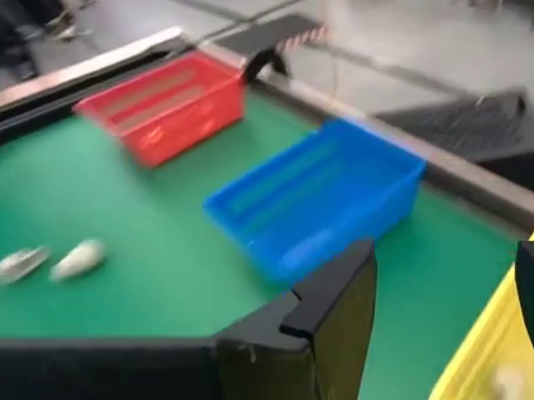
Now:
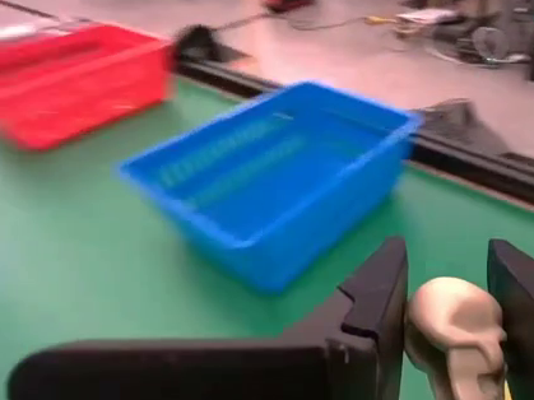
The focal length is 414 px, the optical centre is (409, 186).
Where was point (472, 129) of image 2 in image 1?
[524, 119]
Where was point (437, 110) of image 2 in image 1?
[489, 102]
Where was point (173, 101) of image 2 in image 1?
[248, 120]
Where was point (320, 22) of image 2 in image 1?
out of view
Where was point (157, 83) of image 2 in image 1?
[234, 107]
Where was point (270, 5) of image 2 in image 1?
out of view
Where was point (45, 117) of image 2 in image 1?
[156, 143]
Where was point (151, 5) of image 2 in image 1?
out of view
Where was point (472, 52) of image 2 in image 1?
out of view
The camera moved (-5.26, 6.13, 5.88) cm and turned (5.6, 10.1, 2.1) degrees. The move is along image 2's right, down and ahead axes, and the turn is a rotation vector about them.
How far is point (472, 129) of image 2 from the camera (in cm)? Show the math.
Same point in image 1: (524, 119)
Lens distortion: small
Without the rotation = (524, 119) rotated by (-5.6, -10.1, -2.1) degrees = (446, 159)
Disparity in y = 159 - 129 = 30 px
Pixels from centre = 159 - 186 = -27 px
Depth = (focal length * move down - pixels from centre * move ahead) / disparity = (414 * 6.13 - (-27) * 5.88) / 30 = (2537.82 - (-158.76)) / 30 = 2696.58 / 30 = 89.9 cm
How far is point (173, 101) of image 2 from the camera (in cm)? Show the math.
Same point in image 1: (248, 120)
Lens distortion: small
Without the rotation = (248, 120) rotated by (-5.6, -10.1, -2.1) degrees = (157, 165)
Disparity in y = 165 - 101 = 64 px
Pixels from centre = 165 - 186 = -21 px
Depth = (focal length * move down - pixels from centre * move ahead) / disparity = (414 * 6.13 - (-21) * 5.88) / 64 = (2537.82 - (-123.48)) / 64 = 2661.3 / 64 = 41.6 cm
